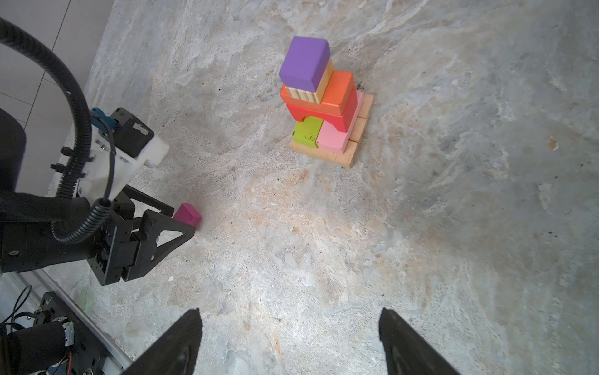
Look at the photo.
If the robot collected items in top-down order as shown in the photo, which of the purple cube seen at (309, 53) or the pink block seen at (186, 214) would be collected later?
the pink block
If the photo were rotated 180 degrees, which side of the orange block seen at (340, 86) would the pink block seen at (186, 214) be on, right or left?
right
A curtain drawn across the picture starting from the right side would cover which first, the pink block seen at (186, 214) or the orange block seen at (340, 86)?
the orange block
